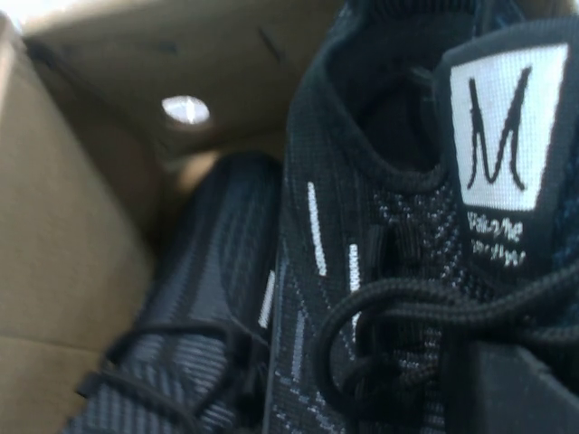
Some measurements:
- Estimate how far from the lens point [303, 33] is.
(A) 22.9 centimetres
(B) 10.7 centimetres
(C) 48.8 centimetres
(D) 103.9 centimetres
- (A) 22.9 centimetres
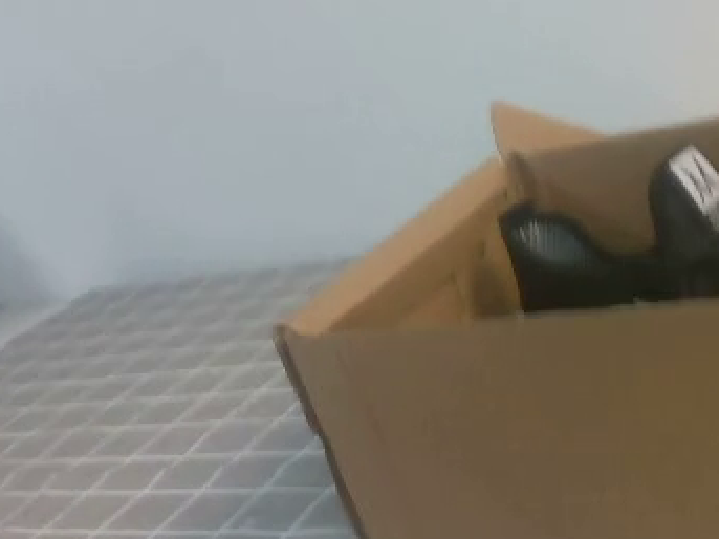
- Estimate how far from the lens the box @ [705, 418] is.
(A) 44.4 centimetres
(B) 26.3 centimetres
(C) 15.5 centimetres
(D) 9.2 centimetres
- (A) 44.4 centimetres
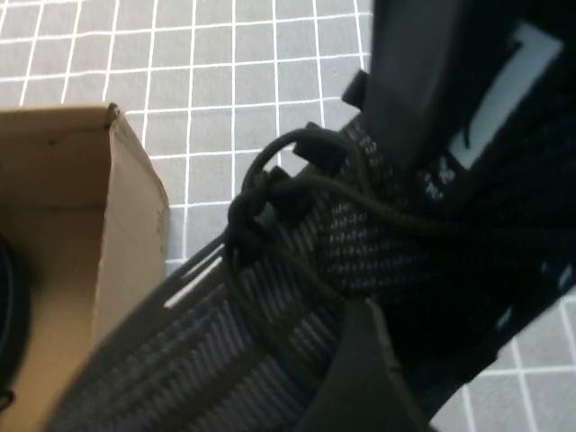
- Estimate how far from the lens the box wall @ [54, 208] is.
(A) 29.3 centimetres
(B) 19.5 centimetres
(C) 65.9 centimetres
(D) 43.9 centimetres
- (D) 43.9 centimetres
